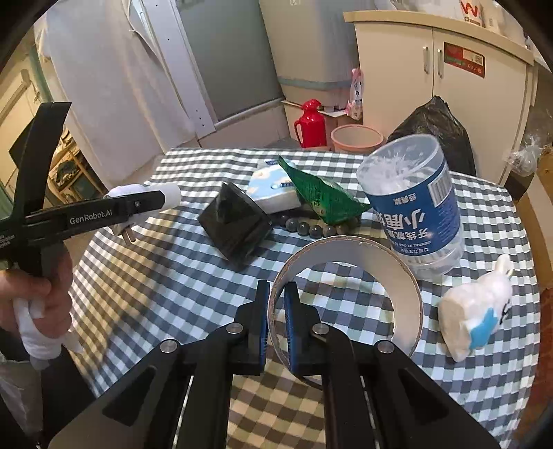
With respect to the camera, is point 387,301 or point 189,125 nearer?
point 387,301

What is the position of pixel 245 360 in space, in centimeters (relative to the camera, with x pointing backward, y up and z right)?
(-6.5, -4.5, -1.1)

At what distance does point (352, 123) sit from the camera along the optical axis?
91.0 cm

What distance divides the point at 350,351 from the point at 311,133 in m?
0.988

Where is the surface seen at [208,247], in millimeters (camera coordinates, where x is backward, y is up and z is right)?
(-202, -15, -66)

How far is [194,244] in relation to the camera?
0.686 ft

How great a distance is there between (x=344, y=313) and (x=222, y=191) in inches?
5.67

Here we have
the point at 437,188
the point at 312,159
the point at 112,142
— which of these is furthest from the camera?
the point at 112,142

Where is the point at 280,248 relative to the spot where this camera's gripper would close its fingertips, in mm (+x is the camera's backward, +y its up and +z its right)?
(-55, 22, 2)

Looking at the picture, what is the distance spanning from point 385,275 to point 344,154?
0.179 meters

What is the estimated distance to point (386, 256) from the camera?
0.430 feet

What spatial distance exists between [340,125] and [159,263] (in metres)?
1.009

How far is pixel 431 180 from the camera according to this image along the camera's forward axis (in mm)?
88

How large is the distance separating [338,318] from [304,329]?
0.219 feet

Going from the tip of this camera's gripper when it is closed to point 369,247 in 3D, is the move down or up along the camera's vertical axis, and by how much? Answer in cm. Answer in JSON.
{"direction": "up", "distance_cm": 2.6}

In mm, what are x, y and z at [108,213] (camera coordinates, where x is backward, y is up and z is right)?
(-112, 13, -115)

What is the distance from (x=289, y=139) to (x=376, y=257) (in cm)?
137.8

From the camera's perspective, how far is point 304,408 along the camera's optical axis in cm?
10.0

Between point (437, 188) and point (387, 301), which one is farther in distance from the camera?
point (387, 301)

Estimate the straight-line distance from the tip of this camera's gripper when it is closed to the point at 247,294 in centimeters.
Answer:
4.3

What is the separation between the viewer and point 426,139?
3.80 inches

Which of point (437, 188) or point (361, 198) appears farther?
point (361, 198)

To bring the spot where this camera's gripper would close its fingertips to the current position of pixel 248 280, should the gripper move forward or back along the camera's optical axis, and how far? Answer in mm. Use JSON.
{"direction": "forward", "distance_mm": 42}

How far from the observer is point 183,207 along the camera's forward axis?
25.8 cm

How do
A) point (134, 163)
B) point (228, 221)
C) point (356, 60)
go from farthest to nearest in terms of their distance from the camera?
point (134, 163), point (356, 60), point (228, 221)

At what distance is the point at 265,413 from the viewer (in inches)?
3.98

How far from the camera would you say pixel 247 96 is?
1091 millimetres
